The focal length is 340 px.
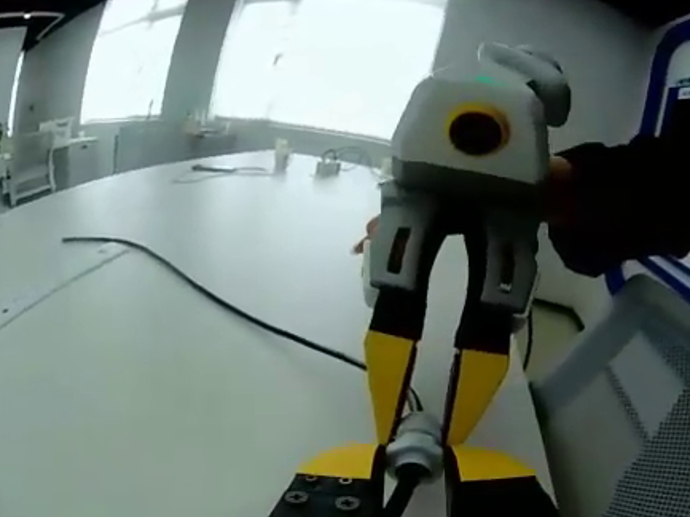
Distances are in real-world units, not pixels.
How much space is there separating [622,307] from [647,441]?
0.444ft

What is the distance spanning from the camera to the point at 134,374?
237mm

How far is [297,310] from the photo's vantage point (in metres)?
0.374

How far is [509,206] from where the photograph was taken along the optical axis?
160mm

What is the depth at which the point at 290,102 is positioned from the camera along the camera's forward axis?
8.409 feet

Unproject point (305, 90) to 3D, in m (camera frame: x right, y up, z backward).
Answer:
(-0.376, 1.359, -2.494)

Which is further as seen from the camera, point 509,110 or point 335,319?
point 335,319

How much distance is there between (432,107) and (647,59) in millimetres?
2913

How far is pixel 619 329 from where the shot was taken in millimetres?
229

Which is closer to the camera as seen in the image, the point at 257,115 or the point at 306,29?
the point at 306,29

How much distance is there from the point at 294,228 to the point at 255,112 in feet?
8.161

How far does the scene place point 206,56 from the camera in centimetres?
265.8

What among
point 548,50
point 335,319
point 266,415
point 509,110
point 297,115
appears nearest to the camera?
point 509,110

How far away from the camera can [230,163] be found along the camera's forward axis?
1328 millimetres

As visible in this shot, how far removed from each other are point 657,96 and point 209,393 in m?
2.688

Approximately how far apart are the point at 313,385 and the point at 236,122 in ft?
9.631

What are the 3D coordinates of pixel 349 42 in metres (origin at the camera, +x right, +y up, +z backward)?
(-0.050, 1.688, -2.254)

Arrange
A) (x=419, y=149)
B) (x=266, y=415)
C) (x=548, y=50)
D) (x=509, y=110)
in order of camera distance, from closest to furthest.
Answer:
(x=509, y=110) < (x=419, y=149) < (x=266, y=415) < (x=548, y=50)

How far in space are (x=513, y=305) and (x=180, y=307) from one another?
1.093 feet

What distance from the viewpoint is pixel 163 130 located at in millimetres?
2423

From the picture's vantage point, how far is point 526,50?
13.3 cm

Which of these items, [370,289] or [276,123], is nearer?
[370,289]

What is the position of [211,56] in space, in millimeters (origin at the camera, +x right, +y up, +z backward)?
(-1381, 1931, -2647)
